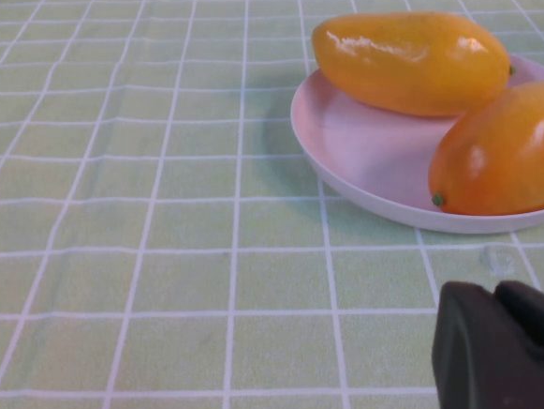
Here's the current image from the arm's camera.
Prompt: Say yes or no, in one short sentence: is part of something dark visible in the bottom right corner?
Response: Yes, part of something dark is visible in the bottom right corner.

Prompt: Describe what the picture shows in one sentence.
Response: Two smooth, orange-yellow objects that look like fruit or vegetables sit in a shallow pink dish on a pale green tiled surface, with part of a dark gripper at the lower right.

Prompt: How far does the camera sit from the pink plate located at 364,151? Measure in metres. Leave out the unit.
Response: 0.350

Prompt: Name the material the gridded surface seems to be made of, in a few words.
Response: Probably ceramic tile with pale grout

